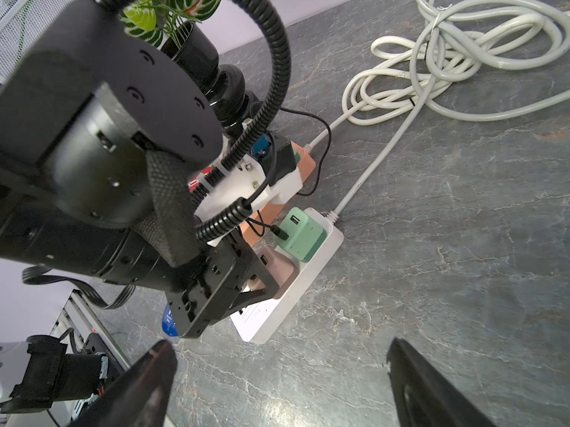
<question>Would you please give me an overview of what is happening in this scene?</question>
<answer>A black robotic arm with a gripper is reaching over a white power strip that has a green and a pinkish adapter on it, on a grey, stone-patterned surface. A coiled pale cable lies towards the top right, and a leafy plant in a dark pot is visible near the top left. Two dark, blurry gripper fingers show at the bottom edge.</answer>
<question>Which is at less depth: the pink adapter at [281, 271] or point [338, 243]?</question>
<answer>the pink adapter at [281, 271]</answer>
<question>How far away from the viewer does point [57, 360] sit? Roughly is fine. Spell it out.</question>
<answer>thirty-nine centimetres</answer>
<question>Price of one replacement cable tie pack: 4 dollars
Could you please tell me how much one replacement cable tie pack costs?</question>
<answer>4 dollars</answer>
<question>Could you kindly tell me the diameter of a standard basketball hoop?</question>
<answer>A standard basketball hoop has an inside diameter of 18 inches, or about 46 centimetres.</answer>
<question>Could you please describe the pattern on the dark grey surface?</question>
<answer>It has a marble-like or stone-like pattern with thin, irregular lighter veins running across it.</answer>
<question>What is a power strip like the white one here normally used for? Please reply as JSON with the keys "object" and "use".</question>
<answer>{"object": "power strip", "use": "supplying electricity to several devices from one wall outlet"}</answer>
